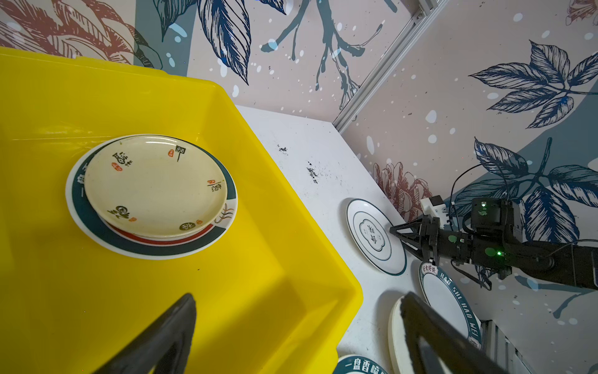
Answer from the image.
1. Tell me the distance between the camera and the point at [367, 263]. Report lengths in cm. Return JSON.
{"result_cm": 43.3}
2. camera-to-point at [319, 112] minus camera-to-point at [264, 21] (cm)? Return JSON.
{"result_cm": 31.7}
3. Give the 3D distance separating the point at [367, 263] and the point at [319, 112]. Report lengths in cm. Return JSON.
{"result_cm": 50.7}
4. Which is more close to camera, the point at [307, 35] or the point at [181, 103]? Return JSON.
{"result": "point at [181, 103]"}
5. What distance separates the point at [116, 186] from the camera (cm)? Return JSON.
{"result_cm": 24.2}
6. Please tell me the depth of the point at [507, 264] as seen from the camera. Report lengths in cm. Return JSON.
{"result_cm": 36.2}
